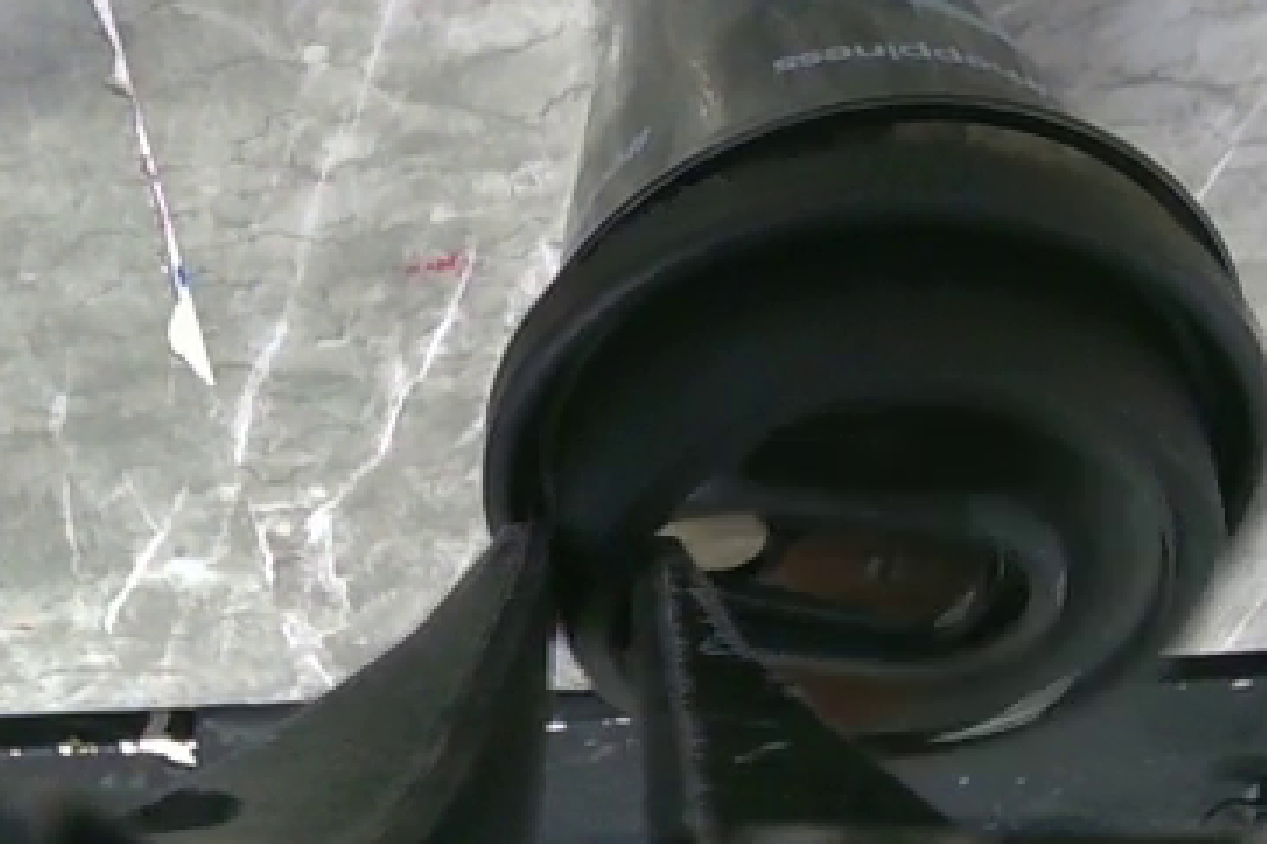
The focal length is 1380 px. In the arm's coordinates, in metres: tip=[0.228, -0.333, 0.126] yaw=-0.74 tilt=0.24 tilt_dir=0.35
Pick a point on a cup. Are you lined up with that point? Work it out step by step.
Cup: pixel (883, 243)
Spot straight below the gripper: (595, 553)
Offset right in the image: about 0.028 m
Offset up in the image: about 0.038 m
Image right, in the arm's axes = (cos(yaw), sin(yaw)) = (cos(-0.74), sin(-0.74)) = (0.738, -0.674)
Image up, in the arm's axes = (-sin(yaw), cos(yaw)) = (0.674, 0.738)
Move = offset right * image right + offset up * image up = 0.028 * (0.738, -0.674) + 0.038 * (0.674, 0.738) = (0.046, 0.009) m
Goal = tip + move = (0.228, -0.333) + (0.046, 0.009) = (0.274, -0.324) m
Distance to move = sqrt(0.046^2 + 0.009^2) = 0.047 m
Lined up (within 0.02 m)? 0.047 >= 0.02, so no
